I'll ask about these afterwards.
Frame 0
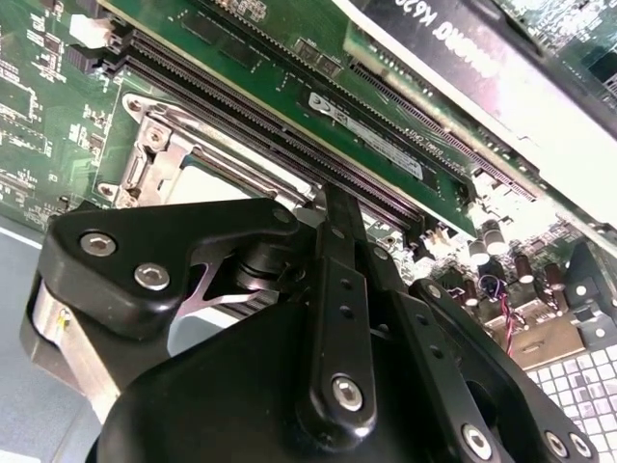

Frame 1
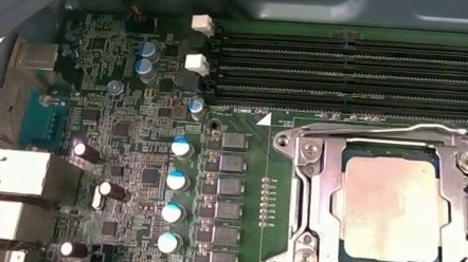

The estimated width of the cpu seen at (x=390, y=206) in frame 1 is 4.8 cm.
